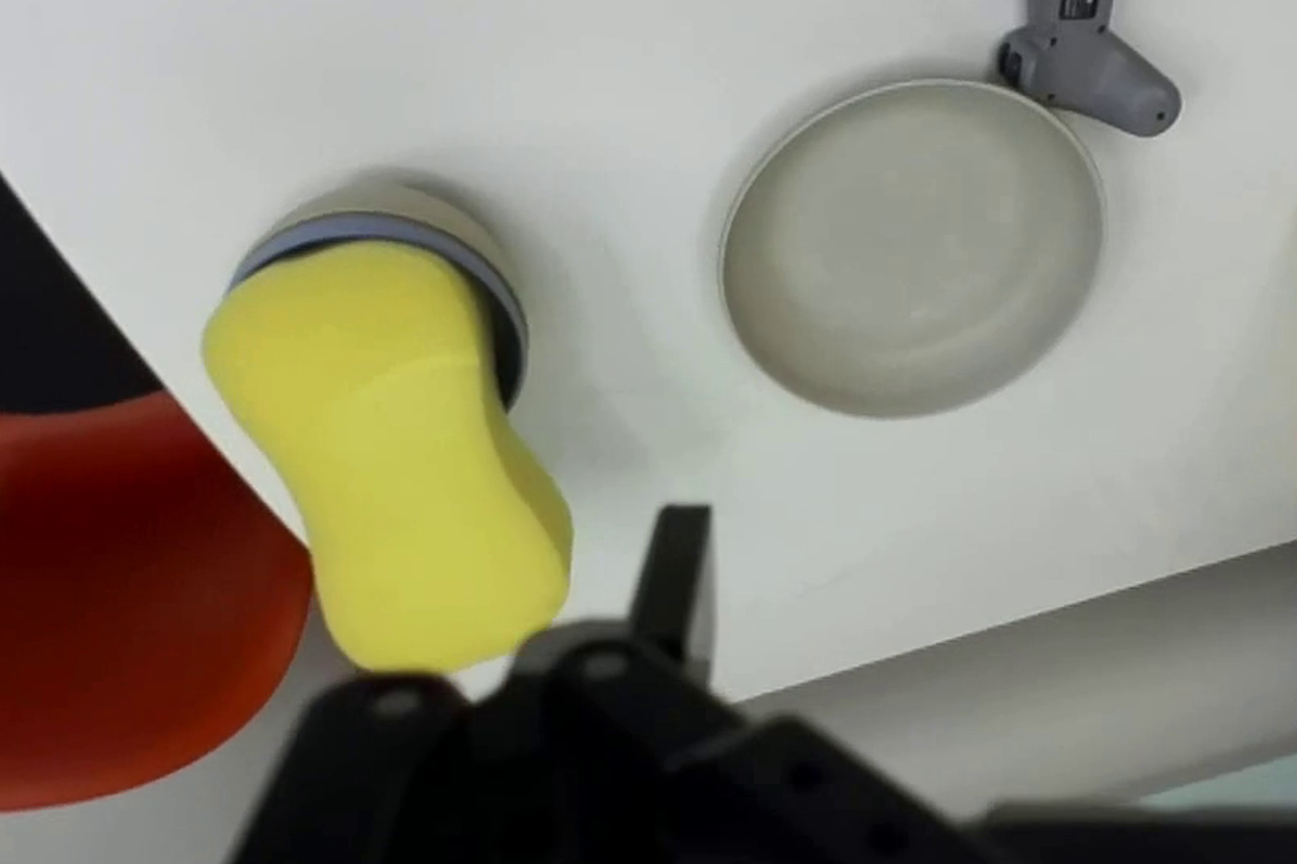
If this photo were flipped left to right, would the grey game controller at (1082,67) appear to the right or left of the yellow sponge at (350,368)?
left
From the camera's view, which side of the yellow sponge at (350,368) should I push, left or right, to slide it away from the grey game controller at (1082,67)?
right
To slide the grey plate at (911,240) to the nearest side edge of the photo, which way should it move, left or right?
right
